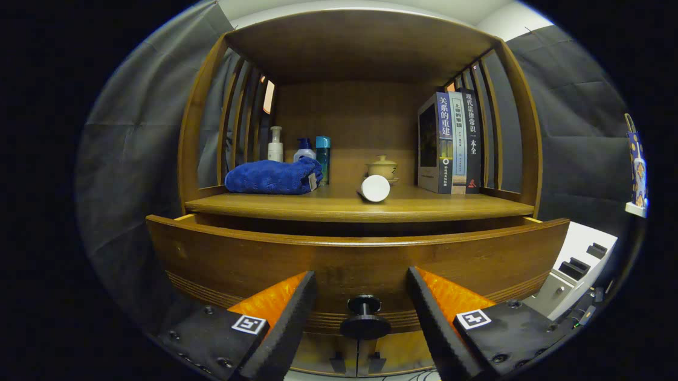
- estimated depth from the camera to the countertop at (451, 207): 23.5 cm.
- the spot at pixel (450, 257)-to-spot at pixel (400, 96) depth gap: 41.5 cm.
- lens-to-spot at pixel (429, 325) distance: 7.2 cm.
